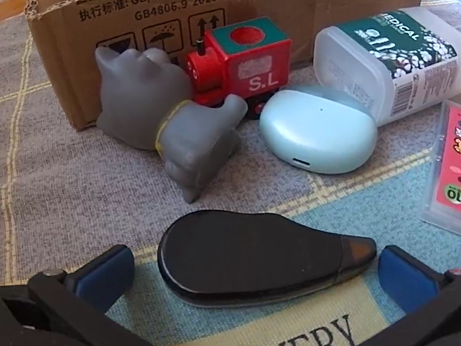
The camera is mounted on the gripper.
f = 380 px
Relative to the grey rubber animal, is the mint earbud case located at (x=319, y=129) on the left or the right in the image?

right

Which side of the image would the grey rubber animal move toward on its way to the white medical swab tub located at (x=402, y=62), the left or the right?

right

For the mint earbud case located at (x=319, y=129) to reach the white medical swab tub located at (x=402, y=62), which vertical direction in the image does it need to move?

up

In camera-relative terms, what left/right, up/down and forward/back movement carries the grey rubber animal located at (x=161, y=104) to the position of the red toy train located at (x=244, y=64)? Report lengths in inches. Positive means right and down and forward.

[1.4, -0.8, 0.7]

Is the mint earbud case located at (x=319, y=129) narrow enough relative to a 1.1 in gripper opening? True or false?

False.

